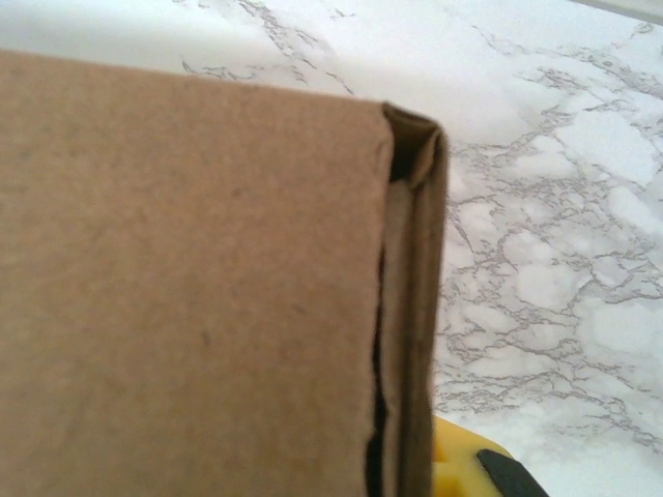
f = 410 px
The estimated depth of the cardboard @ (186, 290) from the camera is 2.1 inches.
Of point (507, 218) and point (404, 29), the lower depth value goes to point (507, 218).
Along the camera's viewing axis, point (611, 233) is 8.4 inches out.
